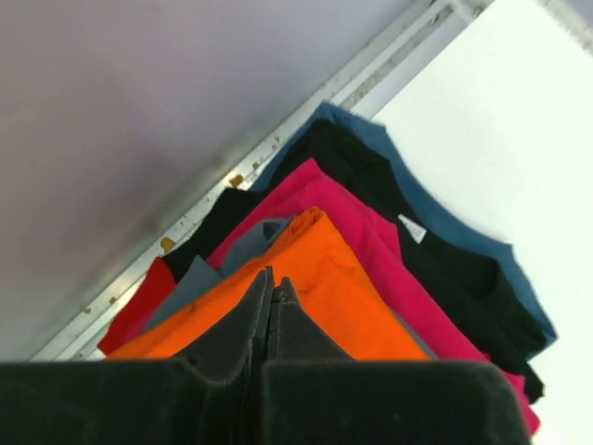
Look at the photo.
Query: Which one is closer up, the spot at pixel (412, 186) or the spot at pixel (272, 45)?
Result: That's the spot at pixel (272, 45).
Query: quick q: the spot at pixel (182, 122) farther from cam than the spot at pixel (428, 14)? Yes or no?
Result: No
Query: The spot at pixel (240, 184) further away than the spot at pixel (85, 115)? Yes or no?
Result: Yes
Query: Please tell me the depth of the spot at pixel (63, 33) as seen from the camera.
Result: Roughly 11.8 centimeters from the viewpoint.
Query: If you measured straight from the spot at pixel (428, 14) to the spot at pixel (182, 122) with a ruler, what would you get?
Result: Looks like 29.0 centimeters.
